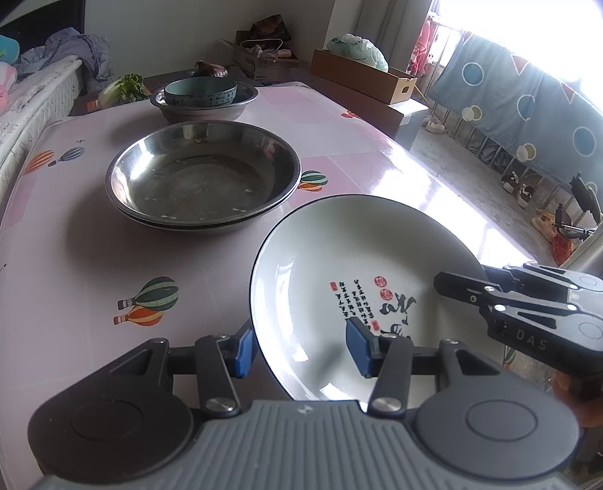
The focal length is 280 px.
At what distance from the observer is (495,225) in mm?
373

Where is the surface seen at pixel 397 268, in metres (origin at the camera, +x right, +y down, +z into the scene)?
(0.072, 0.009, 0.209)

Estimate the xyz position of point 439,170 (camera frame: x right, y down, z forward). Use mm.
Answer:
(872, -565, 1615)

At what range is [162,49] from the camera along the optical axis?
126.7 cm

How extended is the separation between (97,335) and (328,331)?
0.17 m

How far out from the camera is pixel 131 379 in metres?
0.06

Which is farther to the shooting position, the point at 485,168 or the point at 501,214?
the point at 485,168

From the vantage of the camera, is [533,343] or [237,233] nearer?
[533,343]

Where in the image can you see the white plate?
(338, 264)

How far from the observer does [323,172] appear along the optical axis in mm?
347

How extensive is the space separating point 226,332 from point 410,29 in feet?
5.56

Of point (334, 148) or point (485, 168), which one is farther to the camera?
point (485, 168)

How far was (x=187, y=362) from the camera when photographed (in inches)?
3.46

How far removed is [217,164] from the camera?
30.8 cm

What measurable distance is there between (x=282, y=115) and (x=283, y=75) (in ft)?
4.62

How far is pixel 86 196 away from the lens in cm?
24.3

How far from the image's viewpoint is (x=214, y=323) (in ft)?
0.63

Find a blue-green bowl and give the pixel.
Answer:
[199, 91]

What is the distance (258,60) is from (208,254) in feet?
5.43
